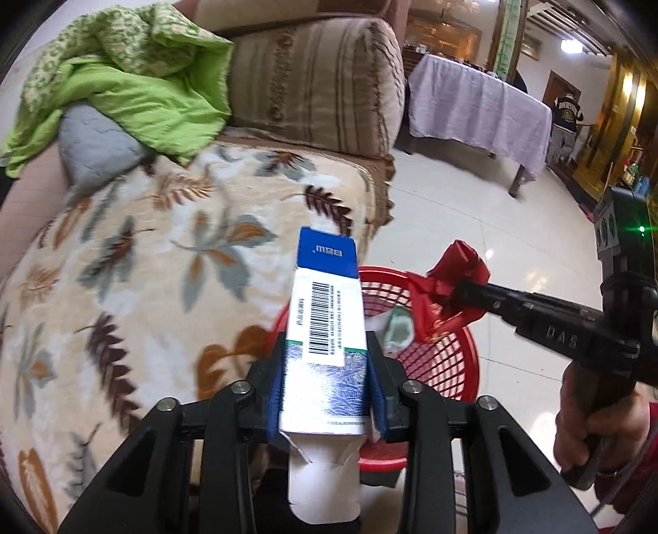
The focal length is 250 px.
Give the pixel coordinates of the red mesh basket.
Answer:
(444, 362)

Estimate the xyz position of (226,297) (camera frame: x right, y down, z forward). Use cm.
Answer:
(-10.8, 2.5, 25.5)

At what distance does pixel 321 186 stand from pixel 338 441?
384mm

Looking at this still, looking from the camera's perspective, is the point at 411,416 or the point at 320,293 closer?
the point at 411,416

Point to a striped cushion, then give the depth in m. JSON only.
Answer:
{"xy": [312, 82], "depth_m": 0.429}

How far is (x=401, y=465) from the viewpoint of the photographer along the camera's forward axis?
152 mm

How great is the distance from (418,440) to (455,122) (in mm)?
1809

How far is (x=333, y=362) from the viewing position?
3.77 inches

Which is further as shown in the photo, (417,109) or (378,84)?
(417,109)

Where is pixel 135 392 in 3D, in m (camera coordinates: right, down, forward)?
(-0.183, 0.113, 0.170)

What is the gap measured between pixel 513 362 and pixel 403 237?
655mm

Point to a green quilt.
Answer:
(123,82)

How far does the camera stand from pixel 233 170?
16.96 inches

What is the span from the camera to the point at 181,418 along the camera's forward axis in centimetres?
6.0

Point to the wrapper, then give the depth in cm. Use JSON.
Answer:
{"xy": [448, 283], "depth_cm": 18.1}

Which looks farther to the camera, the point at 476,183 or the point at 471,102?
the point at 476,183

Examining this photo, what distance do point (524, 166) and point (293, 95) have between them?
165.9 cm

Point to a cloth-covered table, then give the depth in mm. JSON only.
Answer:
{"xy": [481, 107], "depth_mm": 1113}

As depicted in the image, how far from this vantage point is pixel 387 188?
59.0 centimetres

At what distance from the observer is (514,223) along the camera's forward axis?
119.0 centimetres

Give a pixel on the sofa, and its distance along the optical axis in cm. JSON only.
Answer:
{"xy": [164, 255], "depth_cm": 28.2}

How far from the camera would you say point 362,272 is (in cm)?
28.1

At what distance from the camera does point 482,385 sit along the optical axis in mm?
609
